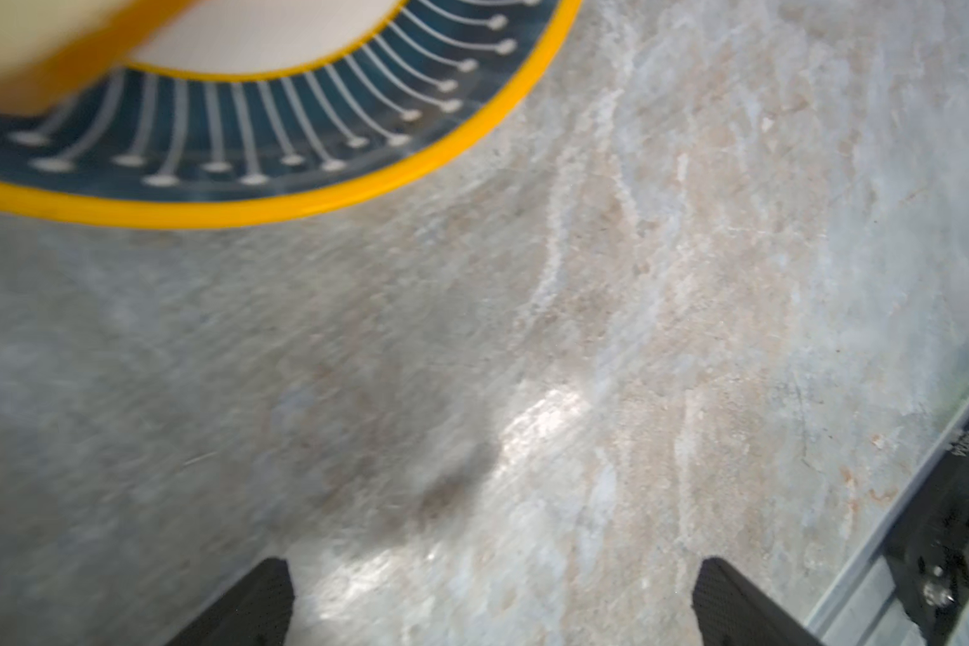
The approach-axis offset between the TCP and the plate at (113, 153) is 1 inch.
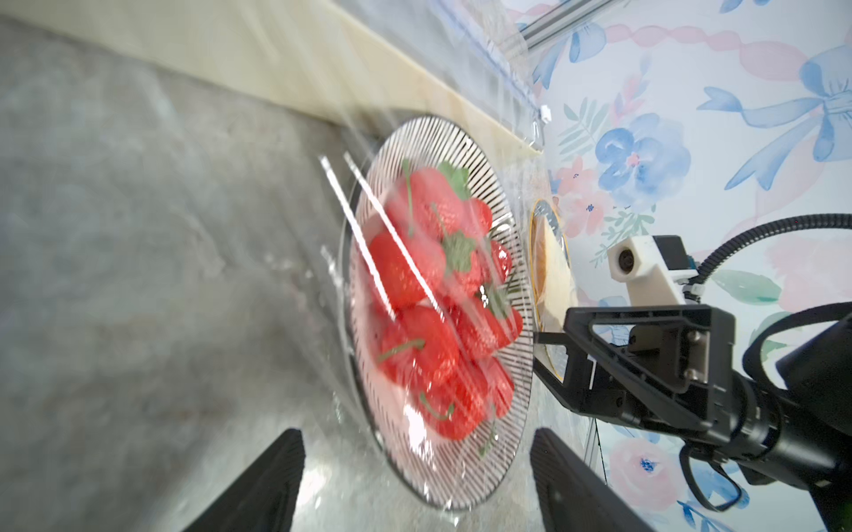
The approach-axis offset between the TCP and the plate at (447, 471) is 1 inch.
